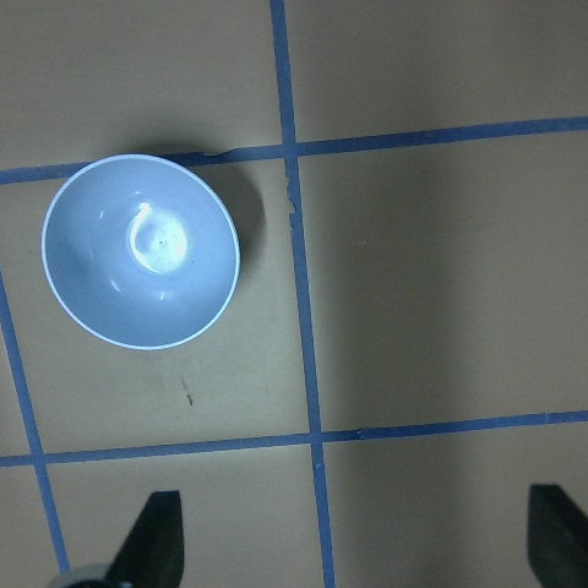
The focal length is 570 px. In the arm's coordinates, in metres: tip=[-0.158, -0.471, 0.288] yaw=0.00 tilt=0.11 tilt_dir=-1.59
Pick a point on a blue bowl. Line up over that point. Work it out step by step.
Blue bowl: pixel (141, 241)
Spot straight below the gripper: (325, 285)
Gap right in the image ~ -0.141 m
Gap up in the image ~ 0.038 m
Image right, in the arm's axes = (cos(yaw), sin(yaw)) = (cos(0.00), sin(0.00)) = (1.000, 0.000)
Image up, in the arm's axes = (-sin(yaw), cos(yaw)) = (0.000, 1.000)
Move = gap right * image right + gap up * image up = -0.141 * (1.000, 0.000) + 0.038 * (0.000, 1.000) = (-0.141, 0.038) m
Goal = tip + move = (-0.158, -0.471) + (-0.141, 0.038) = (-0.299, -0.433) m
Distance to move = sqrt((-0.141)**2 + 0.038**2) = 0.146 m
Lined up already (within 0.02 m)? 0.146 >= 0.02, so no
